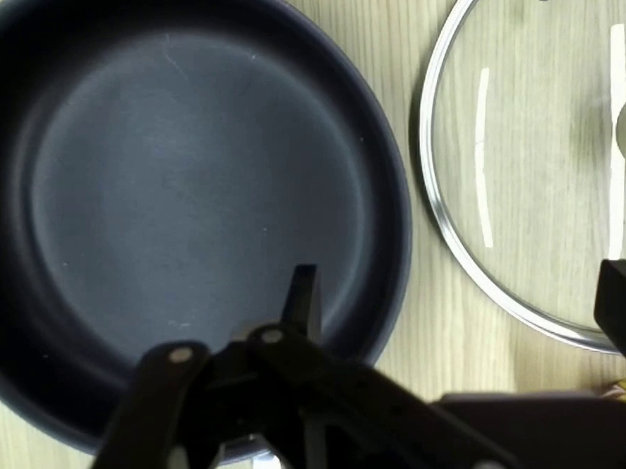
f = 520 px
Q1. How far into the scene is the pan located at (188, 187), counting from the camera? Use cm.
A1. Approximately 34.0 cm.

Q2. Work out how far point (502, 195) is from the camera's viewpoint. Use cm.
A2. Approximately 31.4 cm.

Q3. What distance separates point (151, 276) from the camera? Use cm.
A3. Approximately 35.5 cm.

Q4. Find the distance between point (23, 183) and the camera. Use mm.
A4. Approximately 352 mm.

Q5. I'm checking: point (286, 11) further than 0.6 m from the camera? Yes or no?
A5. No.

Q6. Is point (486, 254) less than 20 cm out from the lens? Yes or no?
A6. No.

